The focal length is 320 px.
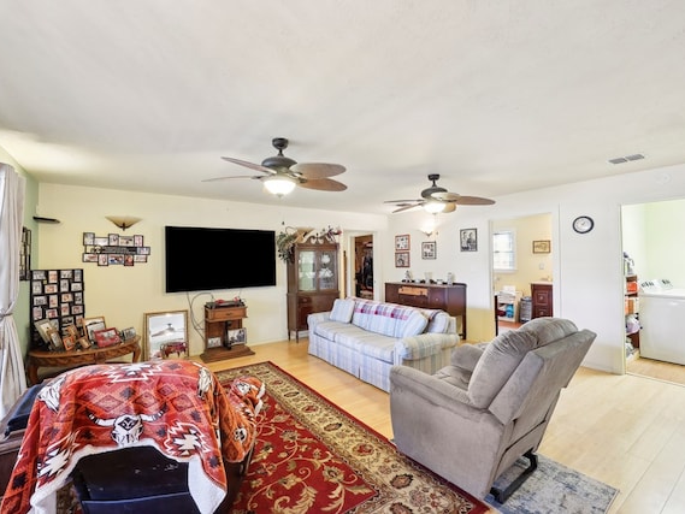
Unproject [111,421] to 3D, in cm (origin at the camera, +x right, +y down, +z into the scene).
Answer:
(-86, 61, 117)

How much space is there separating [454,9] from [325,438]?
275 cm

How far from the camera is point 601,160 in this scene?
326cm

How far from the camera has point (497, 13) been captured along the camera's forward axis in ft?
4.22

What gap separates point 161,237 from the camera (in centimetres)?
456

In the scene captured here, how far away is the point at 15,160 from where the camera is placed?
296cm

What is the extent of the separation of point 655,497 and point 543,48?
257cm

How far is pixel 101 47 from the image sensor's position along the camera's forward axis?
1.42 m

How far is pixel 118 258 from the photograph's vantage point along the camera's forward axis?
425 centimetres

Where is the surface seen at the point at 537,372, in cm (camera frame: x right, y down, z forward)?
(96, 57, 161)

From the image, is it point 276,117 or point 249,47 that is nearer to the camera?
point 249,47

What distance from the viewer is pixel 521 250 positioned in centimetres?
691

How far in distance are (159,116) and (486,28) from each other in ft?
6.47

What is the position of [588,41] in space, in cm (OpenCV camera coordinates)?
(109, -96, 146)

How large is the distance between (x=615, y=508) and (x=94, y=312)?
529cm

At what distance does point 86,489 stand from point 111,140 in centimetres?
236

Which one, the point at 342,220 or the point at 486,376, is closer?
the point at 486,376

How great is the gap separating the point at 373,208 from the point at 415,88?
13.7 ft

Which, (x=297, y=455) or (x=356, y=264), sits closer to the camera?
(x=297, y=455)

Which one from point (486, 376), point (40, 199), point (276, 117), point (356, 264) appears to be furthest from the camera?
point (356, 264)

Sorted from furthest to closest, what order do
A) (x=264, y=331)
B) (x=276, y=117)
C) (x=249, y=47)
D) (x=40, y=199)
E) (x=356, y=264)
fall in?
1. (x=356, y=264)
2. (x=264, y=331)
3. (x=40, y=199)
4. (x=276, y=117)
5. (x=249, y=47)

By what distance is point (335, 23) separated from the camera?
1.32 meters

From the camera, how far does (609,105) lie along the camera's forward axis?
208cm
